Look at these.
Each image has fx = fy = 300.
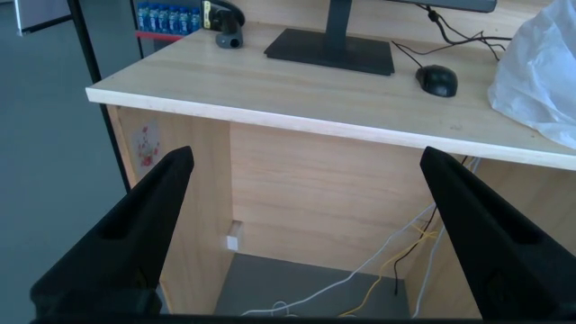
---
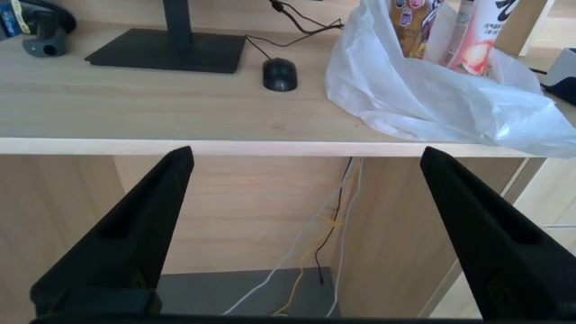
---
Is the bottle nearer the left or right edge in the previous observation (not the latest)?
left
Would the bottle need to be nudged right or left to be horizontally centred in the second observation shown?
left
